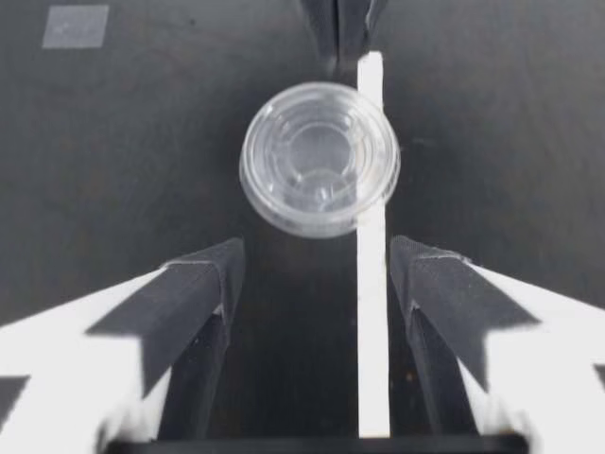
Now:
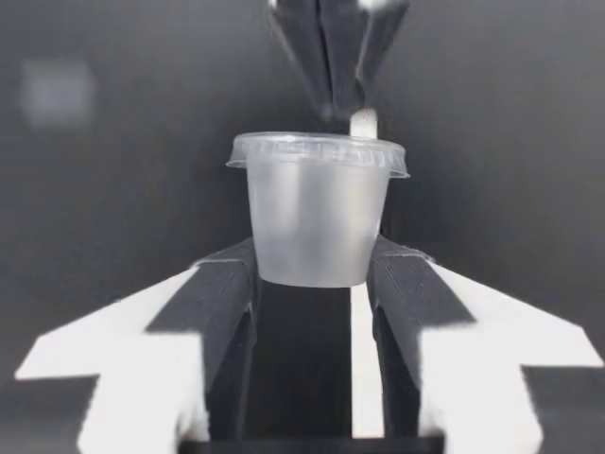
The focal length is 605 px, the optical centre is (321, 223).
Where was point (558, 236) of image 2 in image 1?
[563, 150]
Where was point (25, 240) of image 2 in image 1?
[32, 150]
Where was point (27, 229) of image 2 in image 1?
[34, 139]
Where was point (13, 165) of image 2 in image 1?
[20, 76]
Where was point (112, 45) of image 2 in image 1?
out of view
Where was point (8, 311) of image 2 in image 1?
[16, 218]
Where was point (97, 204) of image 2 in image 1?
[104, 115]
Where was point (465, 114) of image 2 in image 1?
[473, 31]
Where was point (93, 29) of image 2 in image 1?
out of view
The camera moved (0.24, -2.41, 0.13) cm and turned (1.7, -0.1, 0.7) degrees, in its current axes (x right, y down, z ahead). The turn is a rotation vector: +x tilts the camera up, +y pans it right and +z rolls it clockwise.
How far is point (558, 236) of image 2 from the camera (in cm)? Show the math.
Match in image 1: (563, 150)
Lens distortion: small
With the camera's turn undone = (563, 150) rotated by (-1.7, 0.1, -0.7) degrees = (563, 165)
Parallax in y = 165 − 236 = -71 px
Pixels from centre = 165 − 223 = -58 px
Depth = (focal length × move down − pixels from centre × move ahead) / parallax = (605 × (-2.41) − (-58) × 0.13) / (-71) = (-1458.05 − (-7.54)) / (-71) = -1450.51 / (-71) = 20.4 cm
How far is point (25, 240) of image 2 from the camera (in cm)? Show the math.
Match in image 1: (32, 150)
Lens distortion: small
With the camera's turn undone = (32, 150) rotated by (-1.7, 0.1, -0.7) degrees = (33, 172)
Parallax in y = 172 − 240 = -68 px
Pixels from centre = 172 − 223 = -51 px
Depth = (focal length × move down − pixels from centre × move ahead) / parallax = (605 × (-2.41) − (-51) × 0.13) / (-68) = (-1458.05 − (-6.63)) / (-68) = -1451.42 / (-68) = 21.3 cm
